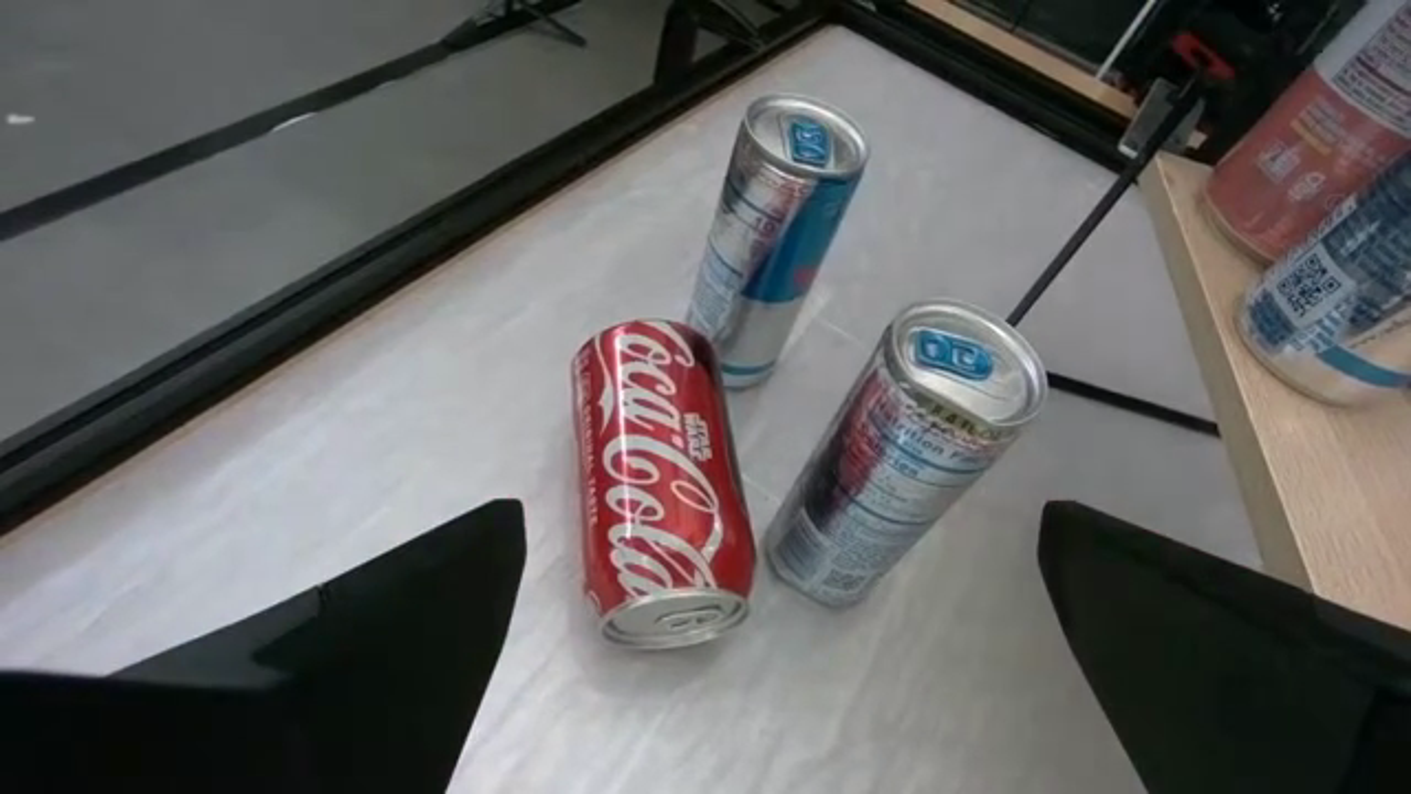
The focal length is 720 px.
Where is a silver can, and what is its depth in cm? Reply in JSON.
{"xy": [949, 393], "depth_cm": 21.3}
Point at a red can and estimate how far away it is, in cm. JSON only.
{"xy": [669, 539], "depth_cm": 23.9}
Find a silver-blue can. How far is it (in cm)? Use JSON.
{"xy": [1326, 312], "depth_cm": 21.9}
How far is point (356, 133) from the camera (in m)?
1.689
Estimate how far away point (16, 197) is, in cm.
137.4
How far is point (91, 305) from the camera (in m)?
1.269
